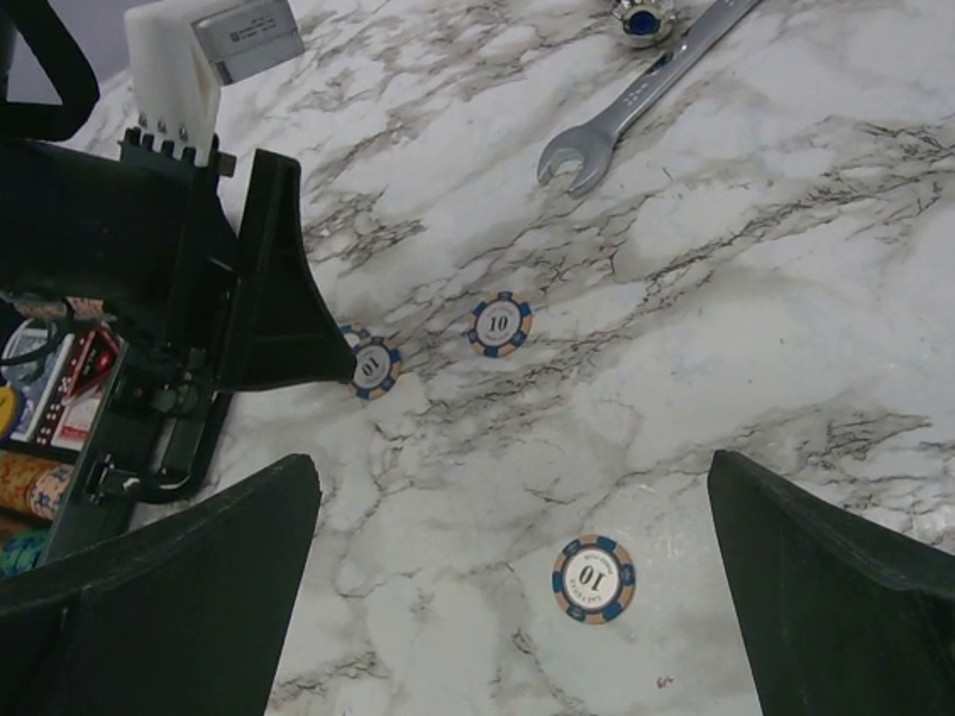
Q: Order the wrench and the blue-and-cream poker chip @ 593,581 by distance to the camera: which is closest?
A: The blue-and-cream poker chip, it seems.
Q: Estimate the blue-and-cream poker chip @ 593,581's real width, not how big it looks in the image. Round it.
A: Around 4 cm, I'd say.
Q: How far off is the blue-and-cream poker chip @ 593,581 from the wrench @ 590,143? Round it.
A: They're about 25 cm apart.
